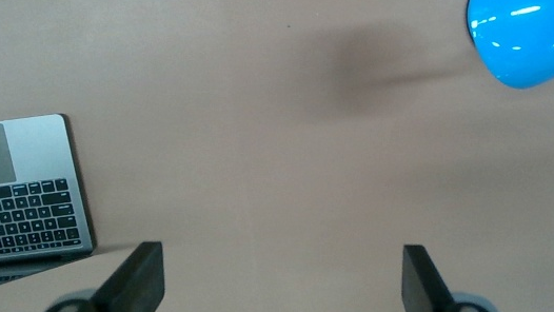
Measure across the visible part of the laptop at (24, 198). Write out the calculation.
Physical size ~ 20.6 cm
Edge pixels: (12, 120), (35, 260)
Apparent size = sqrt((35 - 12)**2 + (260 - 120)**2) = 142 px
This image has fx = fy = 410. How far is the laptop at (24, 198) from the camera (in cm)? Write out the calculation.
Distance from the camera = focal length * physical size / apparent size = 410 * 20.6 / 142 = 59.5 cm
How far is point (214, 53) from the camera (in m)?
0.557
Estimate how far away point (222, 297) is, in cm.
60.6
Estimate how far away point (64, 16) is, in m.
0.549
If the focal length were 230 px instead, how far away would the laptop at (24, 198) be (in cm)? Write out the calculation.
Distance from the camera = focal length * physical size / apparent size = 230 * 20.6 / 142 = 33.4 cm
